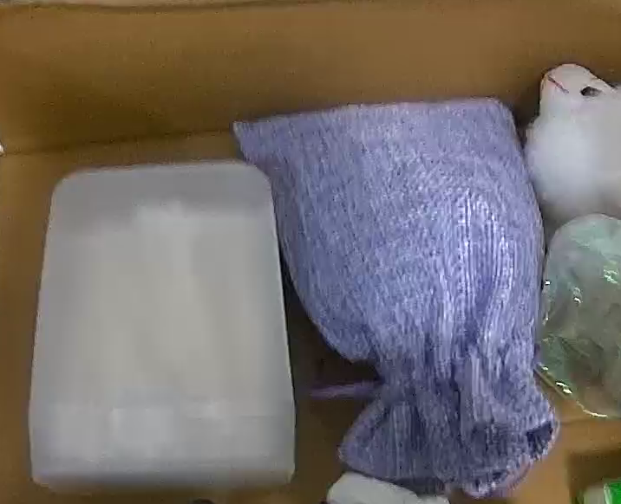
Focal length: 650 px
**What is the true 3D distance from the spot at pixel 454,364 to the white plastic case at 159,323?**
70 mm.

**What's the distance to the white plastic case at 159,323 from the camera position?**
150 mm.

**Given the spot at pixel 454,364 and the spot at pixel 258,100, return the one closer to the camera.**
The spot at pixel 454,364.

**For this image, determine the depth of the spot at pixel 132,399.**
141 mm.

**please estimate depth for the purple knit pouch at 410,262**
153 mm.

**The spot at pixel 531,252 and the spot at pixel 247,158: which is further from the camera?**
The spot at pixel 247,158.

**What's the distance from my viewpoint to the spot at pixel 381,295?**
153 mm.

